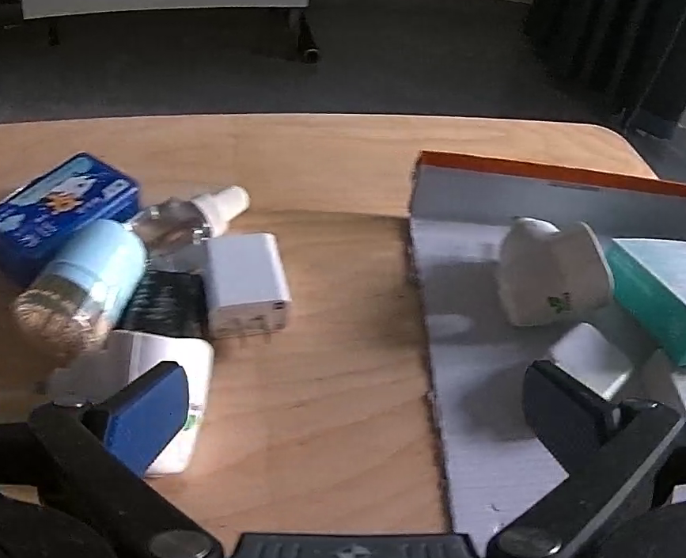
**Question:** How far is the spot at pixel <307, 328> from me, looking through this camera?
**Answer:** 11.9 inches

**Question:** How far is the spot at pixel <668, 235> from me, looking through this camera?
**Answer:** 15.0 inches

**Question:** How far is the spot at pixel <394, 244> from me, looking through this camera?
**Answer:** 13.9 inches

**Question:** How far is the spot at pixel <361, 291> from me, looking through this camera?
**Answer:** 12.8 inches

